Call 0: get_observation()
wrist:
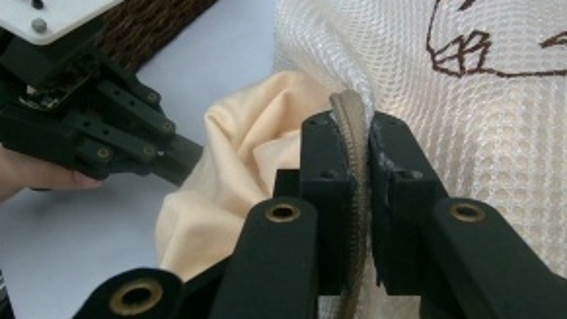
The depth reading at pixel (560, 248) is 9.5 cm.
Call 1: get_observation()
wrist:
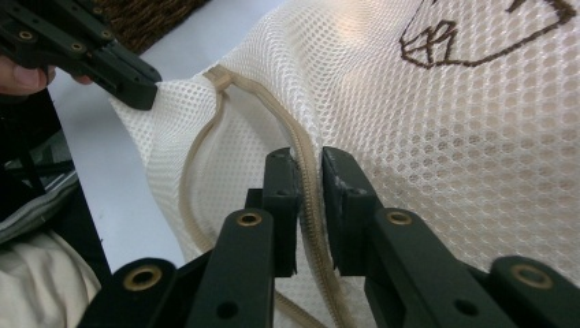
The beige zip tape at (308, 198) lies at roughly 9.8 cm from the camera.
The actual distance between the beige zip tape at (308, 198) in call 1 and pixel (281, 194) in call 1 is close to 2.2 cm.
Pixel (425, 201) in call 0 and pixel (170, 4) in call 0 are 32.8 cm apart.
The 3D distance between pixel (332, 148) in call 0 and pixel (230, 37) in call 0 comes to 27.2 cm.
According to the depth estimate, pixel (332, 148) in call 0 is 8.9 cm from the camera.
